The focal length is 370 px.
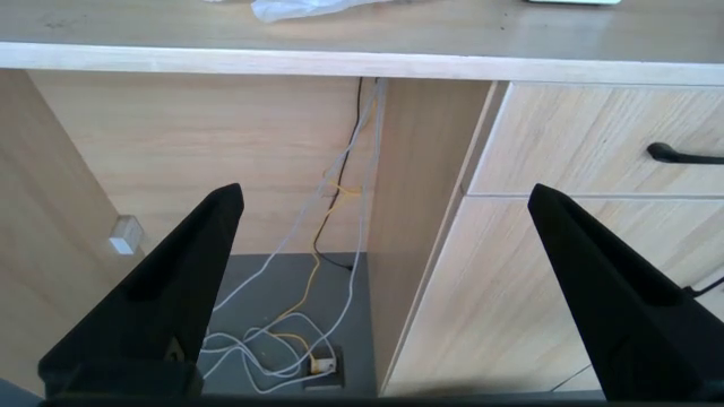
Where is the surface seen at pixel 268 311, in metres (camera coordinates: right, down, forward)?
(-0.276, 0.300, 1.112)

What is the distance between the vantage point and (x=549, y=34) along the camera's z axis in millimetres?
280

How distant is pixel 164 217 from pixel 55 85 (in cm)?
43.7

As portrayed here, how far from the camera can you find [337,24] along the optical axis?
26.9 centimetres

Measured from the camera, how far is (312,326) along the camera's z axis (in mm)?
1091

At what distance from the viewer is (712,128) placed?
32.8 centimetres

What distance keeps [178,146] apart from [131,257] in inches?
17.77

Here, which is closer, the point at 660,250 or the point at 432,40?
the point at 432,40

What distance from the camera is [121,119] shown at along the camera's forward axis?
838 mm

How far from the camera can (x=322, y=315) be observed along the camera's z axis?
111.3 centimetres

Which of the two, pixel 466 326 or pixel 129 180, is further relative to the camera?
pixel 129 180

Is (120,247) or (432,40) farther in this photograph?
(120,247)

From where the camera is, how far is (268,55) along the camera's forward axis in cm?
24.3

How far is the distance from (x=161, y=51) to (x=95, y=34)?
0.173 feet

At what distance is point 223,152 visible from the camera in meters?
0.916

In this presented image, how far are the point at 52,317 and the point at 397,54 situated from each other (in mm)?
988

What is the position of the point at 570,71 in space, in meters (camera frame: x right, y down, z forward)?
(0.153, -0.102, 0.266)
